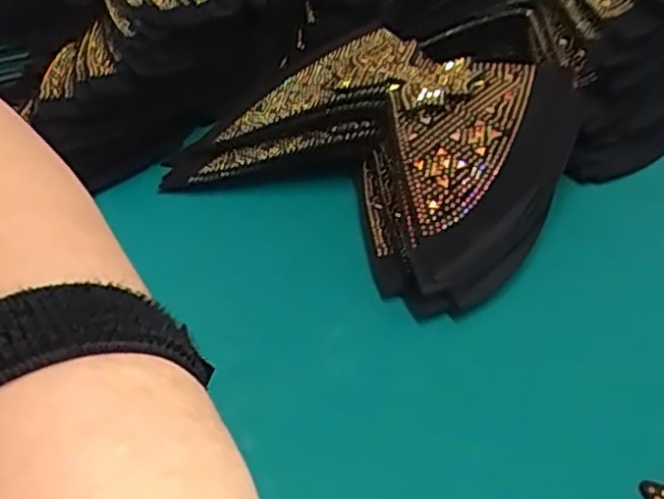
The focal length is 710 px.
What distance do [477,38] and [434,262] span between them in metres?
0.251

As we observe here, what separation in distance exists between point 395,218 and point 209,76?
0.575 feet

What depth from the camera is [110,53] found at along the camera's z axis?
43.8 cm

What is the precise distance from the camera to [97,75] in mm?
427

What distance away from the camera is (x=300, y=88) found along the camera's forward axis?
1.430 ft

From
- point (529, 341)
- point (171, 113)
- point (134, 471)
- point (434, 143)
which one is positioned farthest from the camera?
point (171, 113)

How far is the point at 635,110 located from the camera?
40.4cm

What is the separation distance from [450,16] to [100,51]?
0.794 ft

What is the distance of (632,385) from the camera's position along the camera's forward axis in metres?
0.320

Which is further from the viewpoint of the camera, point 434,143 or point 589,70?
point 589,70

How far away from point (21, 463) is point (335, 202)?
0.296 meters

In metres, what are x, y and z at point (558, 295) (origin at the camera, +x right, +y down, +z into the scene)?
(0.103, 0.021, 0.323)

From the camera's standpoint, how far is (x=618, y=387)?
0.318 m

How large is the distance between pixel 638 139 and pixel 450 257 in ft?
0.544

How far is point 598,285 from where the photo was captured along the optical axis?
0.331m

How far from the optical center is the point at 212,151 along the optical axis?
0.440m

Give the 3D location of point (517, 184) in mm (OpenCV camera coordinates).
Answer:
(90, -32, 345)

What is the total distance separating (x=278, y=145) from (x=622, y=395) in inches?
9.01

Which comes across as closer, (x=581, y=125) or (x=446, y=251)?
(x=446, y=251)

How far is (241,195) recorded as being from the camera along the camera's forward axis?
1.381ft

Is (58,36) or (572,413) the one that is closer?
(572,413)

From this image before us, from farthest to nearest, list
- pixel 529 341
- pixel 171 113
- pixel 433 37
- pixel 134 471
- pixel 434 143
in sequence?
pixel 433 37, pixel 171 113, pixel 434 143, pixel 529 341, pixel 134 471

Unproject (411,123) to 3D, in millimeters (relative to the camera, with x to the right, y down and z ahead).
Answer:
(41, -66, 369)
